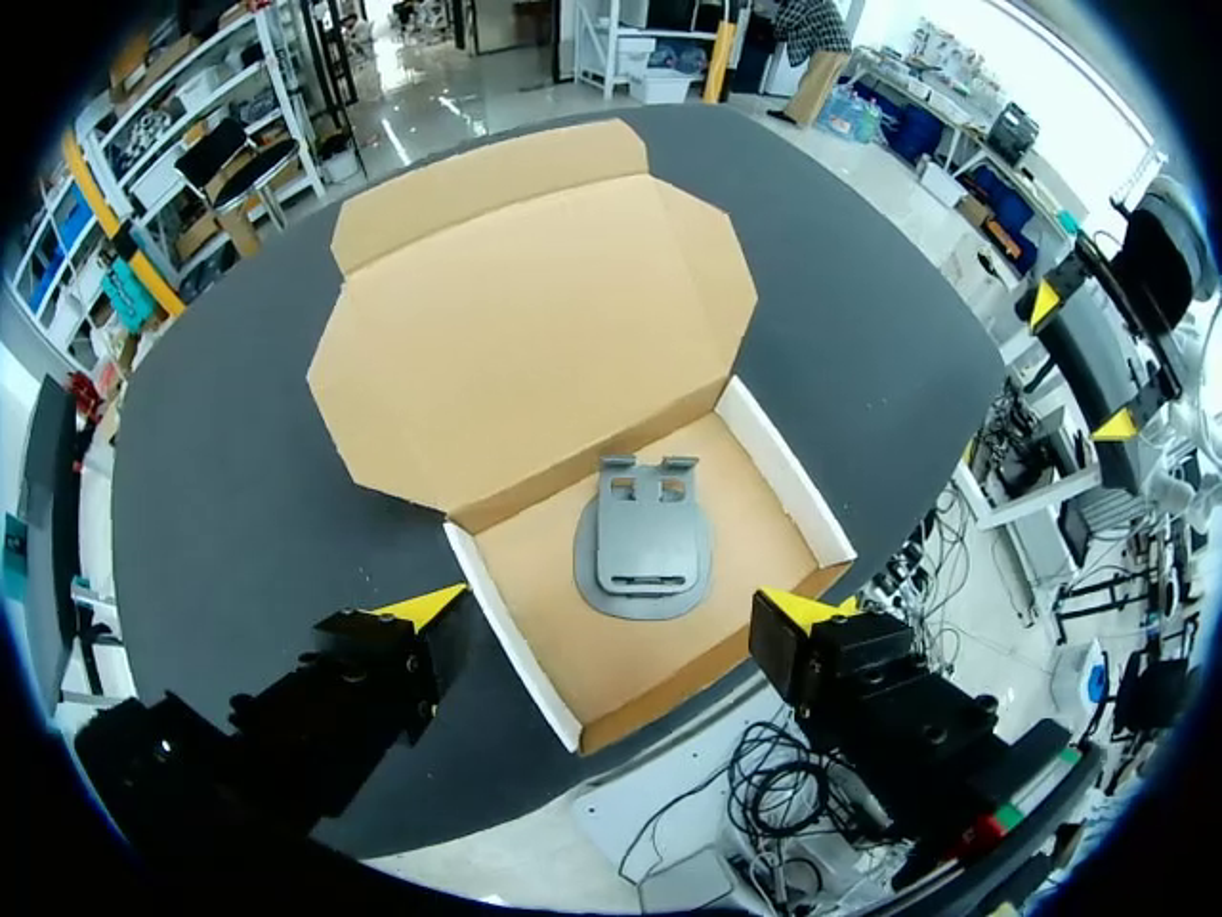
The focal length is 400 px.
how wide the stand is? Tell me briefly.
The span of the stand from edge to edge is 83 mm.
